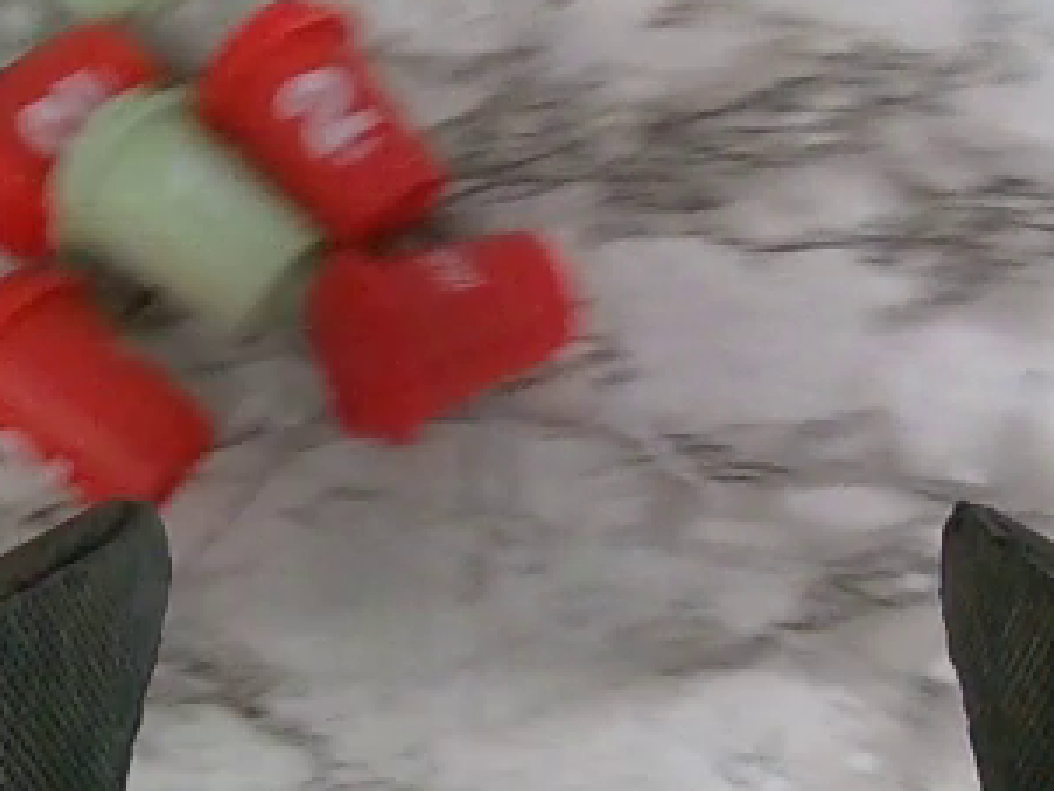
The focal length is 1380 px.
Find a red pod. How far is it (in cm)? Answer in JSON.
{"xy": [288, 89], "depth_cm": 25.1}
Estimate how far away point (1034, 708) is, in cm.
12.0
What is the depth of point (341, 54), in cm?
25.7
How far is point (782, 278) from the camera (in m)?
0.273
